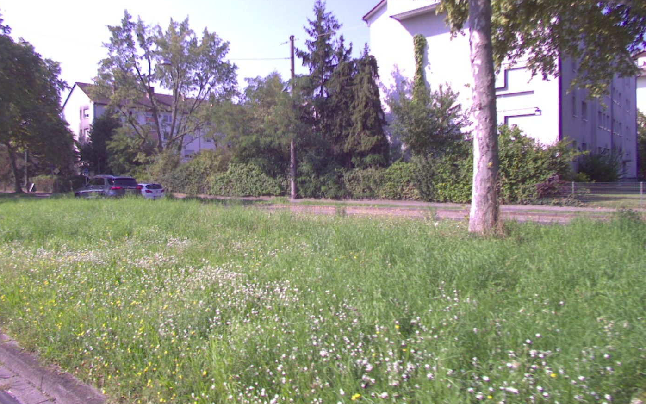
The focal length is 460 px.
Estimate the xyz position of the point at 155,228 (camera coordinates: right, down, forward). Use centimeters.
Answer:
(-340, 53, 915)

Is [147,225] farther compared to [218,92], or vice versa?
[218,92]

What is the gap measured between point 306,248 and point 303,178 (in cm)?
2430

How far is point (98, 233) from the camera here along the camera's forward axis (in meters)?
7.91

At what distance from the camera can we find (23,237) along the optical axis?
7.91 metres

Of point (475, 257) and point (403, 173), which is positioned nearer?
point (475, 257)

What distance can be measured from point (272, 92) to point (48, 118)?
41253mm

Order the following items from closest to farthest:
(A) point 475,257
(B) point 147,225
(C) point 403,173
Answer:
(A) point 475,257 < (B) point 147,225 < (C) point 403,173

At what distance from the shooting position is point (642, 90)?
68.3 meters

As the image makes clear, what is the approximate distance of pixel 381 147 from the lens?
29763 mm

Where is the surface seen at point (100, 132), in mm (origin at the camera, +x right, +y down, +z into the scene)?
(-30426, -9187, 60435)

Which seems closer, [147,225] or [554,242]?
[554,242]

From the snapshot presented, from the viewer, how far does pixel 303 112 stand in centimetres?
3107

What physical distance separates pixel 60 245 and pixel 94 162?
198 feet

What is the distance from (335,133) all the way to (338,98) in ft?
7.21

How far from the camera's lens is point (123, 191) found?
22403mm

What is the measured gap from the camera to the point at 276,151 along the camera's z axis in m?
32.8

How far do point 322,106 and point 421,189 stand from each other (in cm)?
866

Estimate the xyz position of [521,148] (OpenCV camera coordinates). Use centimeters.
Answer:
(972, -261, 2359)

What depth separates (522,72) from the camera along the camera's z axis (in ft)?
91.9

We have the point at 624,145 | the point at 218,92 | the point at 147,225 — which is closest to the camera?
the point at 147,225

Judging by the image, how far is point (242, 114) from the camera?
111 feet

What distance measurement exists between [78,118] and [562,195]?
64.2m
